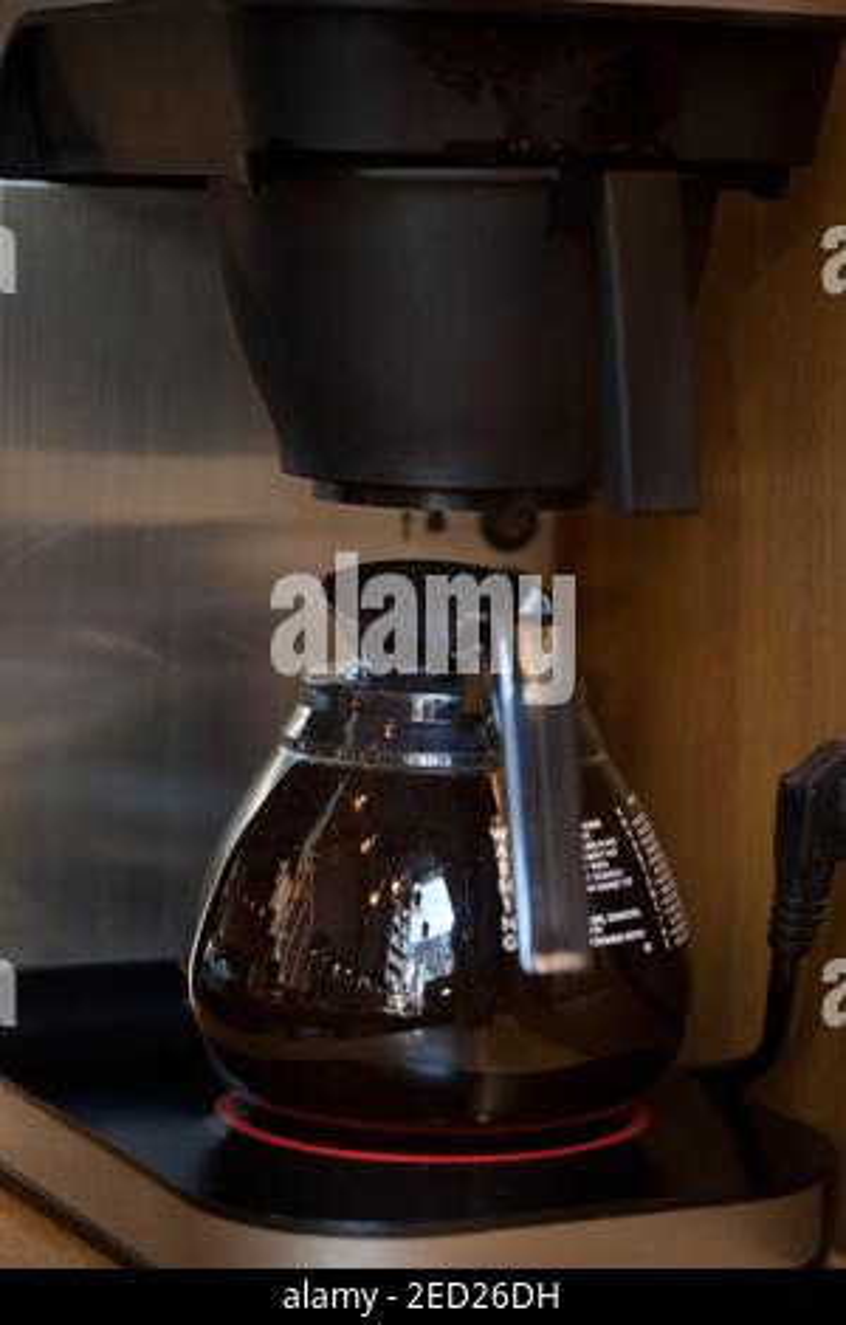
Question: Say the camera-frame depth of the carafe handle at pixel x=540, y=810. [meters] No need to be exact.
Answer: approx. 1.14 m

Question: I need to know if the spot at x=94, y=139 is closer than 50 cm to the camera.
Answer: no

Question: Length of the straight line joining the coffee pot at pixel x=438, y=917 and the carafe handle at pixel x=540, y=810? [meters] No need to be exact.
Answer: approx. 0.09 m

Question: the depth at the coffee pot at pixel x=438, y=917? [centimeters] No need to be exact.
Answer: approx. 122 cm

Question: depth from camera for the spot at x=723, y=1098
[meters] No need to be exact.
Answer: approx. 1.32 m

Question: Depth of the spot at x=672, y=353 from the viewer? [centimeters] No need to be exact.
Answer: approx. 113 cm

